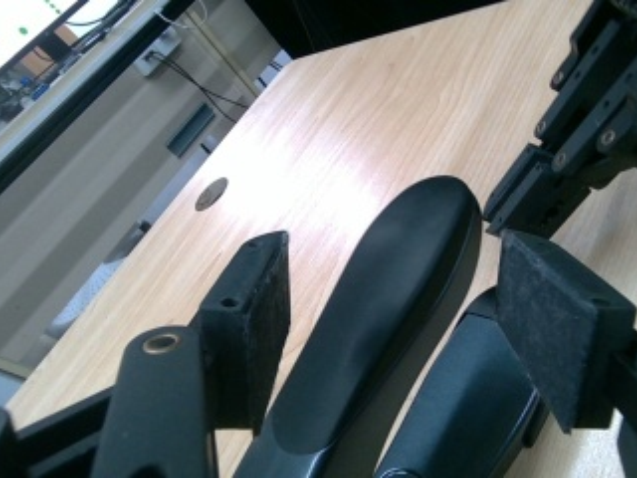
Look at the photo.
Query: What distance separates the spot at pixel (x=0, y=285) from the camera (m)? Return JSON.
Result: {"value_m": 1.274}
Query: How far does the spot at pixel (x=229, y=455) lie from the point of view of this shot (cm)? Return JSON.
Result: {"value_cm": 25.7}
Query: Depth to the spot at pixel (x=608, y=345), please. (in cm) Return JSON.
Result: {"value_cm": 6.5}
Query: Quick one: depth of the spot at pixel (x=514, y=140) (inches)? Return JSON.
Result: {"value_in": 10.7}
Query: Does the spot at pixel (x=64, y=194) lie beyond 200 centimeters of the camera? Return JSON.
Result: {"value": false}
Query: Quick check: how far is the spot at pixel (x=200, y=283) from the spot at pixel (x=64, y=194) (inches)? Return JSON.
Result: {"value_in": 46.5}
